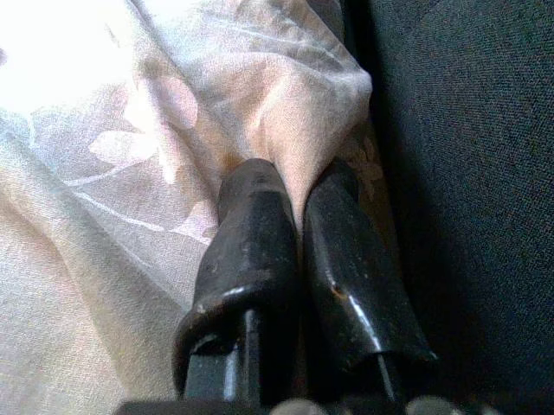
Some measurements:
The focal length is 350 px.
<question>The spot at (168, 187) vs the spot at (315, 204): how much deeper into the scene is the first? Tell me briefly.</question>
<answer>Approximately 0.024 meters.</answer>
<question>What's the depth to the spot at (142, 102)? Tell me briefly.</question>
<answer>Depth: 0.102 meters.</answer>
<question>Estimate how far the spot at (142, 102) lies from the spot at (298, 212) in the physical scene. Tell me briefly.</question>
<answer>That's roughly 0.063 meters.</answer>
